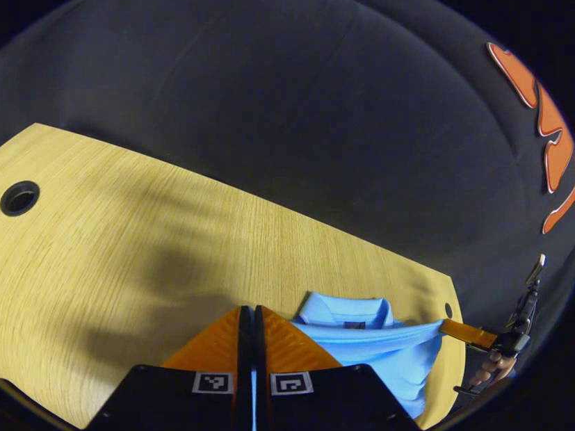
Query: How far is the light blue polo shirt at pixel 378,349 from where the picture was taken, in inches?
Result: 7.8 inches
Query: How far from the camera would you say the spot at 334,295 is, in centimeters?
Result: 25.4 centimeters
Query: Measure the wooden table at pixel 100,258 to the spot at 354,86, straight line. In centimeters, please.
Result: 28.2 centimeters
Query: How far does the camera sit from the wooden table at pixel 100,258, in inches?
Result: 5.3 inches
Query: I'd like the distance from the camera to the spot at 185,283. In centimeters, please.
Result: 17.0 centimeters
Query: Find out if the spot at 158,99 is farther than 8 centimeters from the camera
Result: yes
